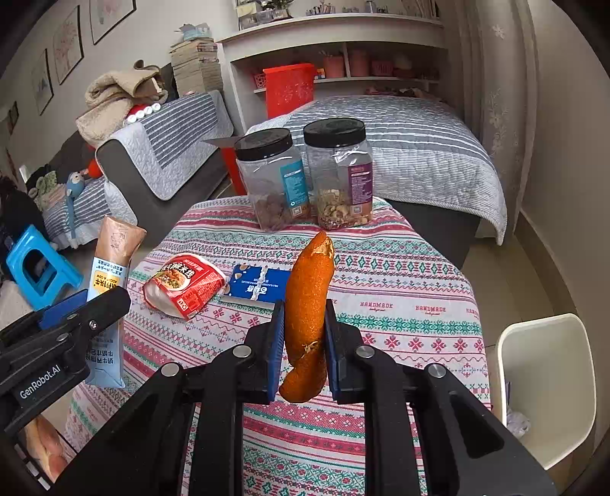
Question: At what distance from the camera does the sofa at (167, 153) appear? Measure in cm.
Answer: The camera is 71.8 cm from the sofa at (167, 153).

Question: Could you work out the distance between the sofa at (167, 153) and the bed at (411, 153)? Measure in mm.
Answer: The distance is about 811 mm.

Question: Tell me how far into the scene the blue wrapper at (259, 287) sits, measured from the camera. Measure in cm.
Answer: It's about 30.5 cm away.

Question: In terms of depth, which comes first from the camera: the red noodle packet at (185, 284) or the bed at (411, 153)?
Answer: The red noodle packet, I think.

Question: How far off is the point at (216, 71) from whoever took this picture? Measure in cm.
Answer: It's 95.0 cm away.

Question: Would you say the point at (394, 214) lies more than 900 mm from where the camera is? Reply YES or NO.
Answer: NO

